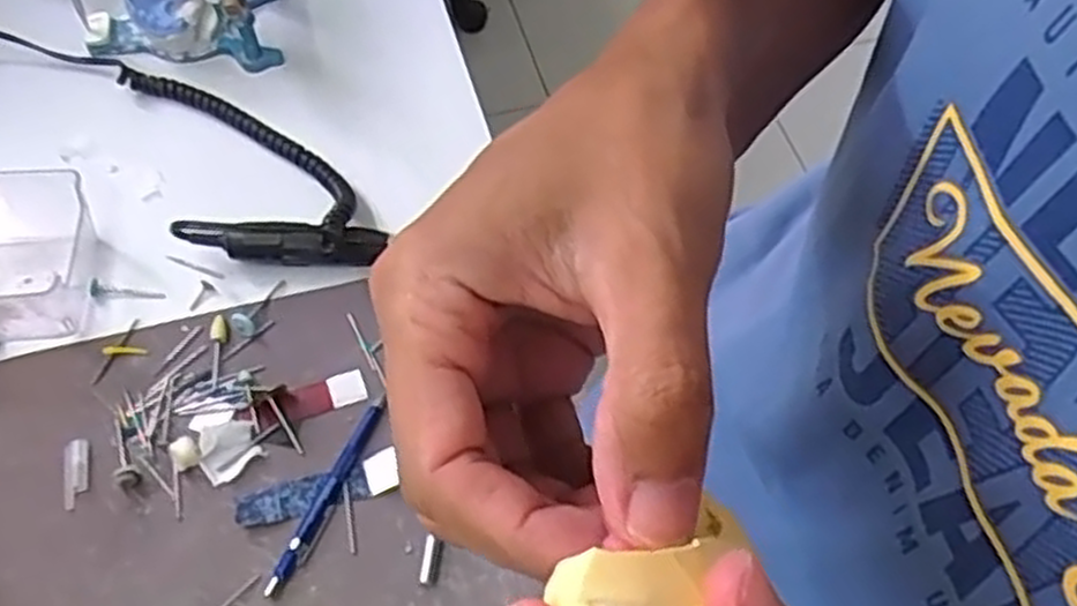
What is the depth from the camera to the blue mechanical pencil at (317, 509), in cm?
52.6
